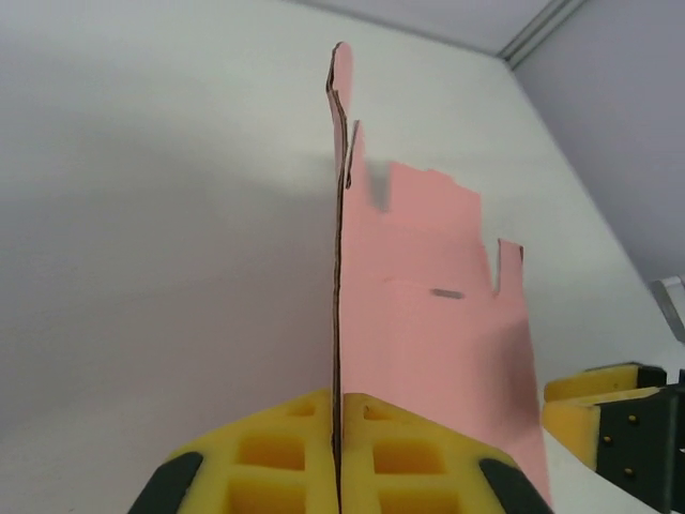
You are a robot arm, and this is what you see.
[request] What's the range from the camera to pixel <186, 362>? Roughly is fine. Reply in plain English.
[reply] It's 21 cm away.
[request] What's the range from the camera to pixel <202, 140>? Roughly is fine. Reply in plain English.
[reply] It's 28 cm away.
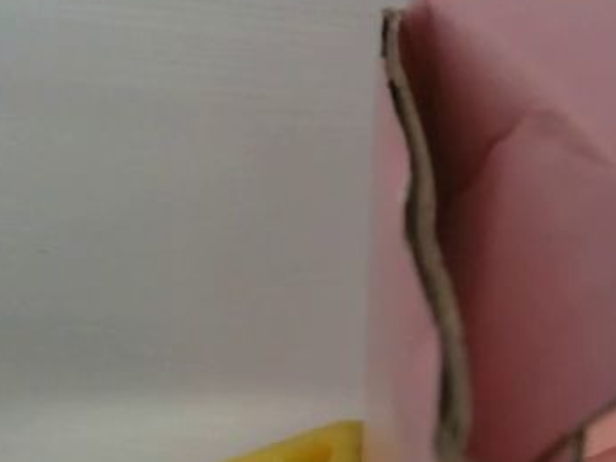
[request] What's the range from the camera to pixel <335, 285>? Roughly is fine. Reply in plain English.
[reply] It's 20 cm away.
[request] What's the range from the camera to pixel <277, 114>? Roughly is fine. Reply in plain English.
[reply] It's 21 cm away.
